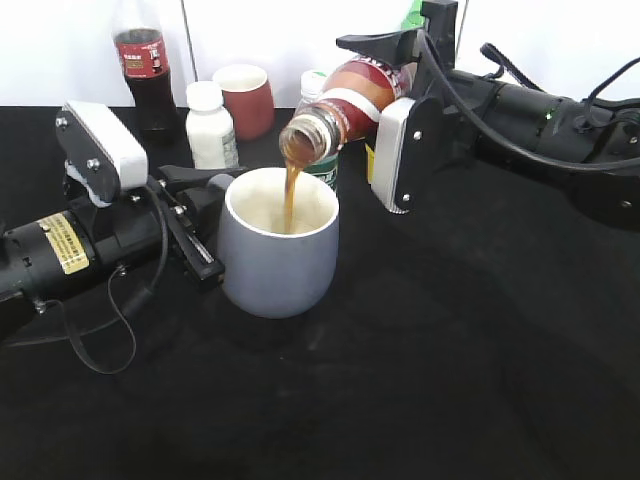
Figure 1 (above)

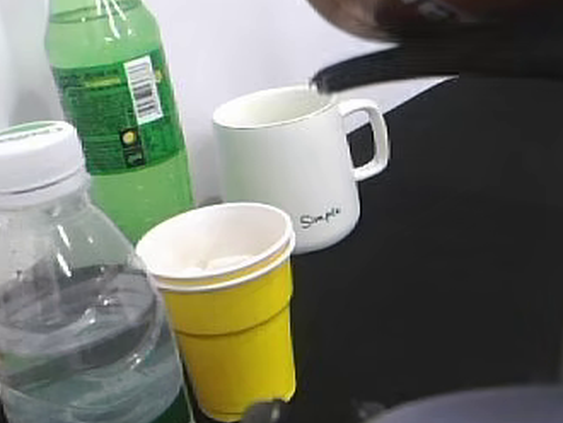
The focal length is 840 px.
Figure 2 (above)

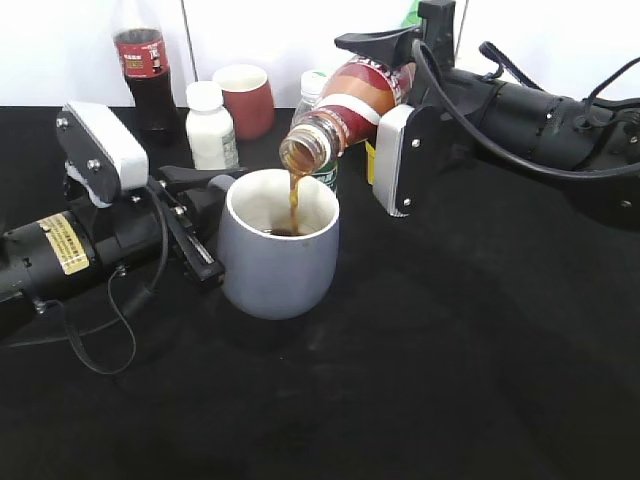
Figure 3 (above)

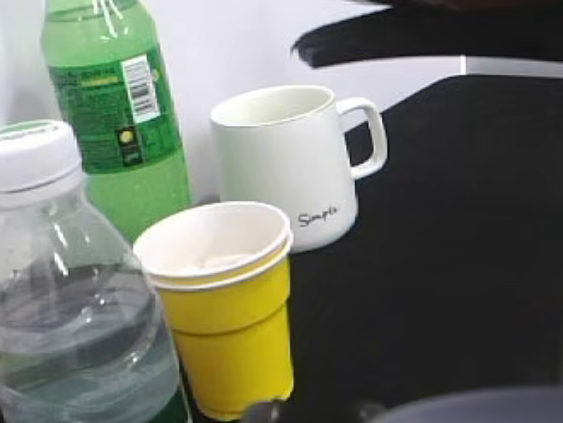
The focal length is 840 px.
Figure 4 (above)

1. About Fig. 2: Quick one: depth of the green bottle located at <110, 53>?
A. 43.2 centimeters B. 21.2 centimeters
A. 43.2 centimeters
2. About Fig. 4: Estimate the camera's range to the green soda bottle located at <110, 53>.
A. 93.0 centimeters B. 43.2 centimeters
B. 43.2 centimeters
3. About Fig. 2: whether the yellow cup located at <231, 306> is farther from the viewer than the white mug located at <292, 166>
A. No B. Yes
A. No
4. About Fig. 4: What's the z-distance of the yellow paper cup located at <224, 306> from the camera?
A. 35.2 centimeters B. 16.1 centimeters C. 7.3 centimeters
A. 35.2 centimeters
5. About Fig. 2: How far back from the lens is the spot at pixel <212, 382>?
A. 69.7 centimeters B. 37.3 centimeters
B. 37.3 centimeters
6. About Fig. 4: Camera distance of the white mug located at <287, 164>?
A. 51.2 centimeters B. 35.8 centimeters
A. 51.2 centimeters
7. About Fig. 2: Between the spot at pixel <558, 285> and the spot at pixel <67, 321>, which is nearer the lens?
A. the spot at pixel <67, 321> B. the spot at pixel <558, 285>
A. the spot at pixel <67, 321>
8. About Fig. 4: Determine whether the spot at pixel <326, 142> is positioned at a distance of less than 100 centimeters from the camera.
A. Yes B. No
A. Yes
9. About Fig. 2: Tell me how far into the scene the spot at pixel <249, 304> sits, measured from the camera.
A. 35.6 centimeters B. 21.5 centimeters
A. 35.6 centimeters
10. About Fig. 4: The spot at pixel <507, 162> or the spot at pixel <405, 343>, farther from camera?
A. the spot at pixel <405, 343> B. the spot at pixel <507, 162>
B. the spot at pixel <507, 162>
